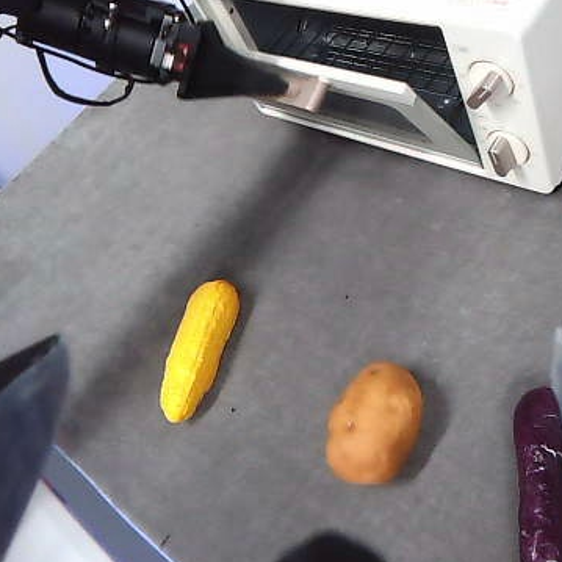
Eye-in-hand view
If the gripper and the eggplant were listed in the camera's left-to-right order, would the eggplant come last? Format: JSON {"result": "yes"}
First claim: the potato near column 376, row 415 is closer to the camera than the eggplant. Second claim: the eggplant is closer to the camera than the potato. Which should be accepted, the first claim or the second claim? Format: JSON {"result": "the first claim"}
Is nudging the eggplant to the right in the camera frame the way to close the gap between it and the gripper? Format: JSON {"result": "no"}
Is the claim 'the eggplant is nearer the camera than the potato' false? Format: JSON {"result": "yes"}
